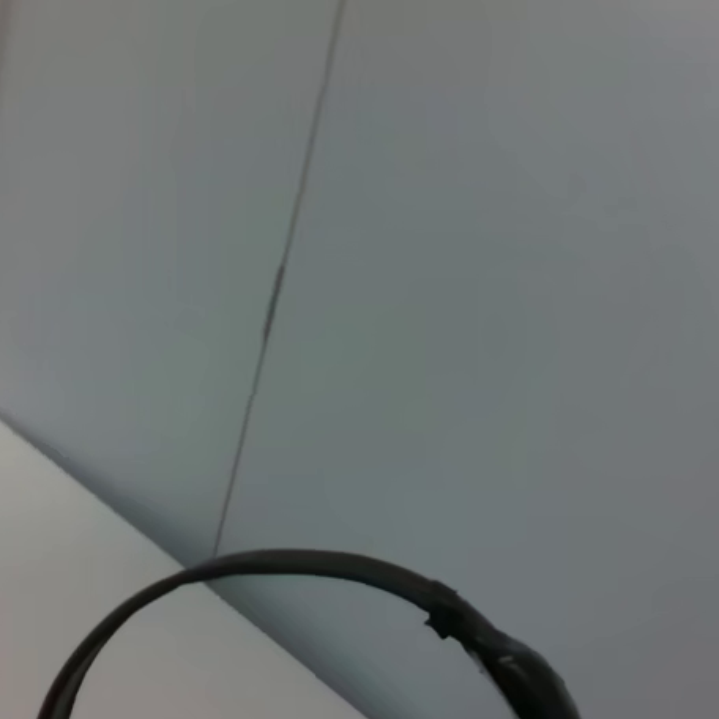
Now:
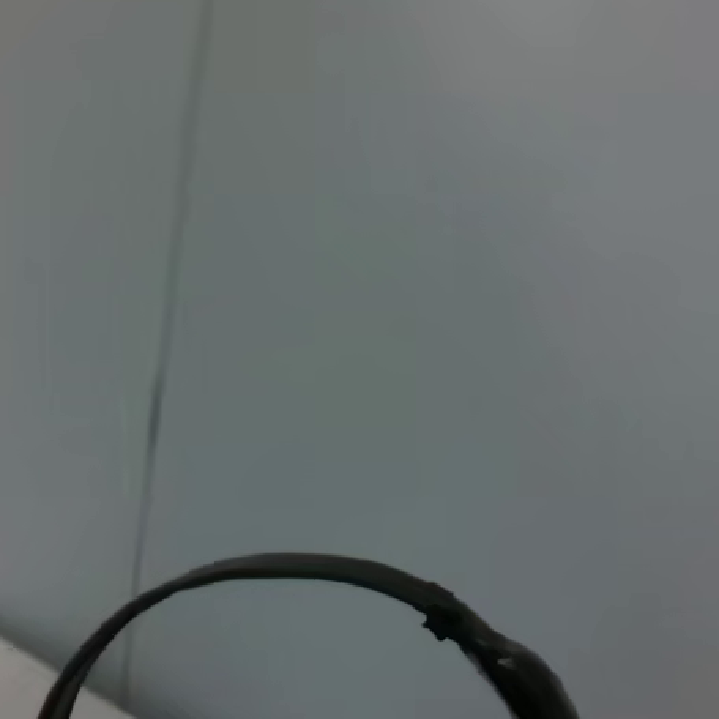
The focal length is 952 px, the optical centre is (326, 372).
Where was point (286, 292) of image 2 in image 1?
[430, 192]
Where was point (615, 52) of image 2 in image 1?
out of view
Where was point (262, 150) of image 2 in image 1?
[428, 34]
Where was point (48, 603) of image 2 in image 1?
[141, 474]
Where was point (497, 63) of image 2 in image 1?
out of view
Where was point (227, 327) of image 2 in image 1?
[361, 221]
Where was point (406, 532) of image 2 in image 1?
[521, 461]
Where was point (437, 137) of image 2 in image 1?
[631, 37]
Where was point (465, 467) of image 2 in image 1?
[600, 403]
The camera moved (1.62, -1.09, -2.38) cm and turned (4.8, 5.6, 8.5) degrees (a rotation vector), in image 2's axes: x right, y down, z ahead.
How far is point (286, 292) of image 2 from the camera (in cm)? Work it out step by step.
Same point in image 1: (430, 192)
Lens distortion: small
With the camera's turn undone = (430, 192) rotated by (-4.8, -5.6, -8.5) degrees = (315, 268)
Disparity in x = 315 - 286 = 29 px
Pixels from centre = 315 - 326 = -11 px
Depth = (focal length * move right - pixels from centre * move ahead) / disparity = (952 * 1.62 - (-11) * (-2.38)) / 29 = (1542.24 - 26.18) / 29 = 1516.06 / 29 = 52.3 cm
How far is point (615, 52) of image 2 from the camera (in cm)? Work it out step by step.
Same point in image 1: out of view, so can't triangulate
Depth by eye ≈ 39.9 cm
